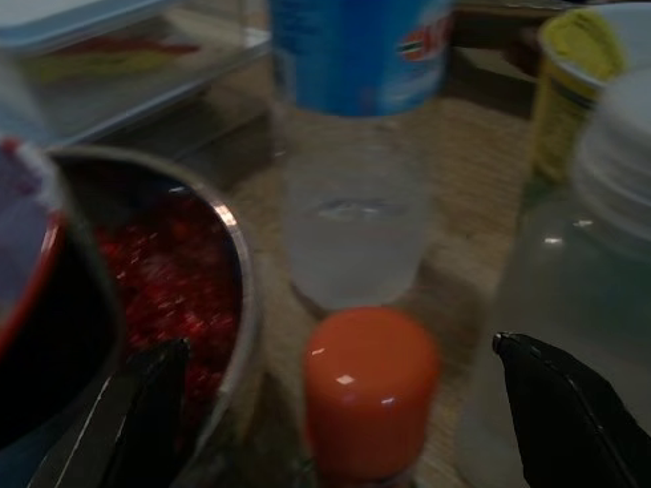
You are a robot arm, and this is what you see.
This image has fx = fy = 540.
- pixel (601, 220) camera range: 114 mm
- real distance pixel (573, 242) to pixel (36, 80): 305 mm
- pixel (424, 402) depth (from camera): 112 mm
